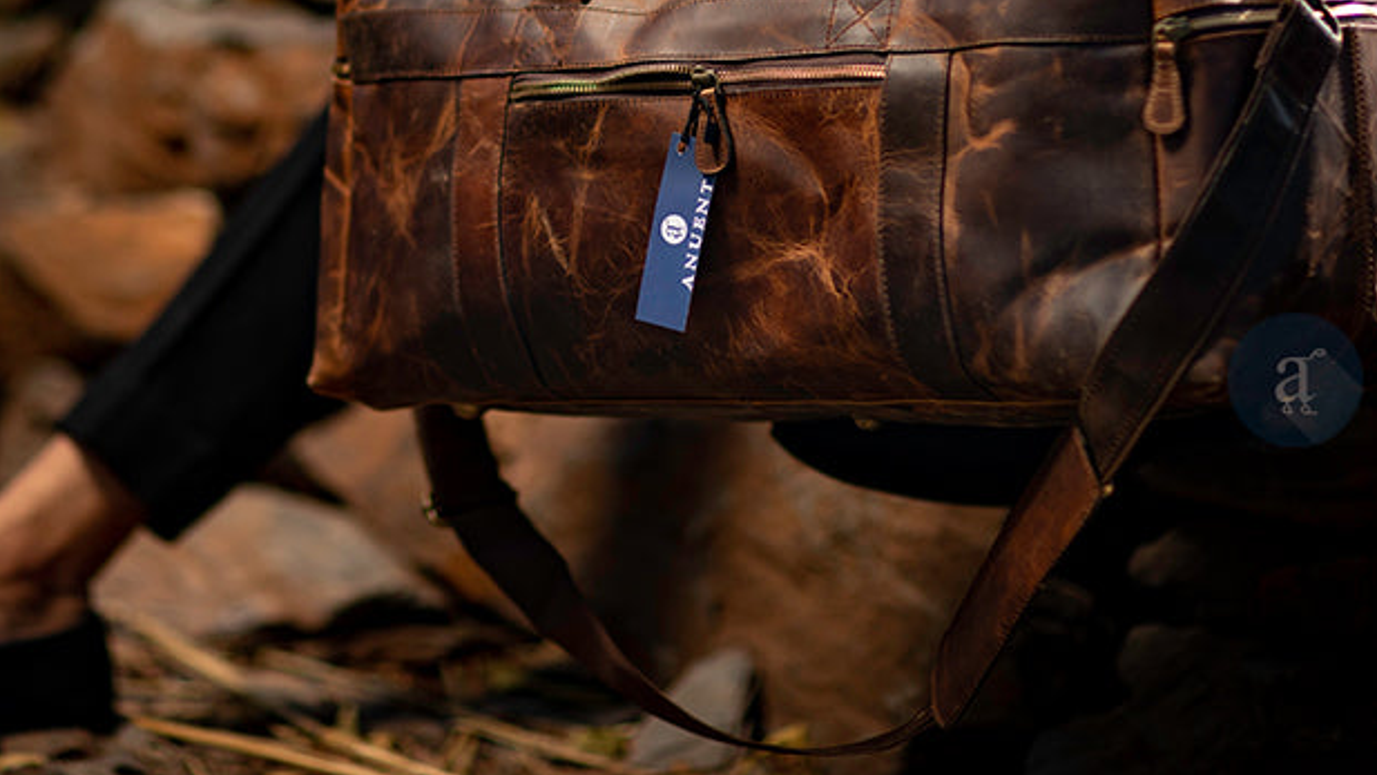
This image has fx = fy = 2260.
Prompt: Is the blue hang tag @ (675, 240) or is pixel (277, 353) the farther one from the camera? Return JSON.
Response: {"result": "pixel (277, 353)"}

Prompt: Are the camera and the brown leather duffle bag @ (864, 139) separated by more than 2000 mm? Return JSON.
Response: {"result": false}

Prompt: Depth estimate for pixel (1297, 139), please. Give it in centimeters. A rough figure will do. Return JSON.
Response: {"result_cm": 89}

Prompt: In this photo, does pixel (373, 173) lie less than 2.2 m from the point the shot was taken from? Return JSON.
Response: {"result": true}

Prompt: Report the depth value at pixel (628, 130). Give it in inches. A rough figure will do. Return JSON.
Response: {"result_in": 40}

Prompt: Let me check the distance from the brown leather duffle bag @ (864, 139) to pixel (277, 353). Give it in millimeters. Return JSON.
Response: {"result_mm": 516}

